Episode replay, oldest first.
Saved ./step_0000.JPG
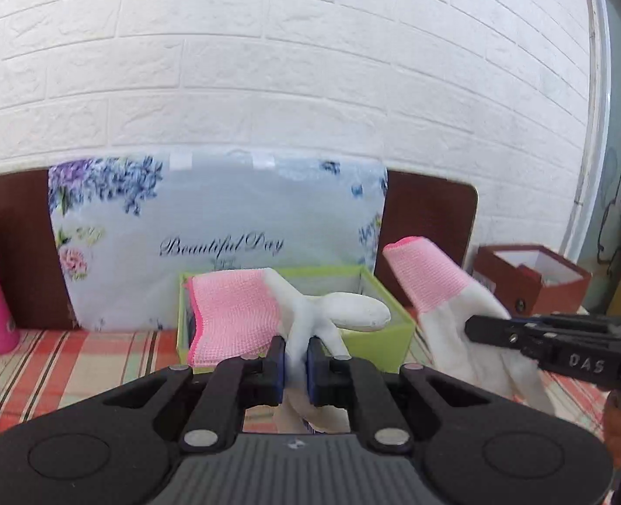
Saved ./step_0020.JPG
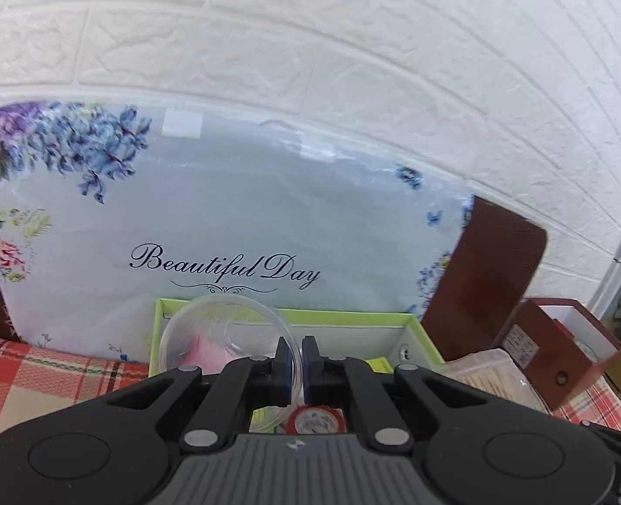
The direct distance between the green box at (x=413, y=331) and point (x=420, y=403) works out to 12.1 in.
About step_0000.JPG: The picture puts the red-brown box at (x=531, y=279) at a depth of 19.2 in.
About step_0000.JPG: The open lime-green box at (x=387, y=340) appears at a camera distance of 14.7 in.
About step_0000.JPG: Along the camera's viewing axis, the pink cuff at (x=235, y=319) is 6.5 in out.
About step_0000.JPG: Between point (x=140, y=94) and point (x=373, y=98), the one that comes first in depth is point (x=140, y=94).
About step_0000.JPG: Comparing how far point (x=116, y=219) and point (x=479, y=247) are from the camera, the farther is point (x=479, y=247).
